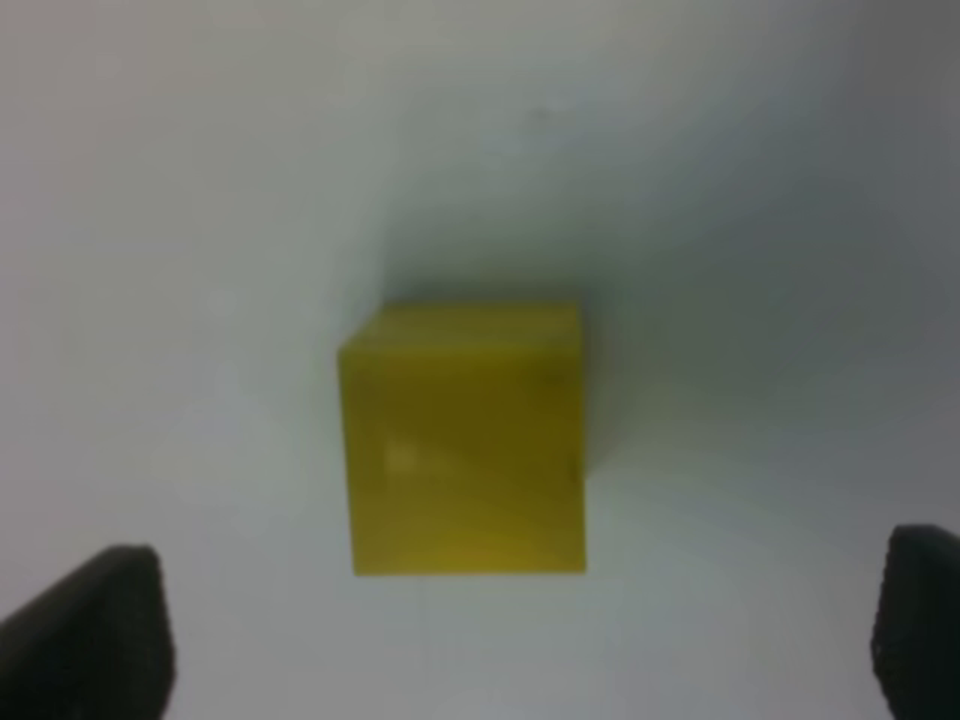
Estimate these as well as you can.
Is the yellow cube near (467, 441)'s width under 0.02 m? no
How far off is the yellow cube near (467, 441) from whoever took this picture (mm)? roughly 143 mm
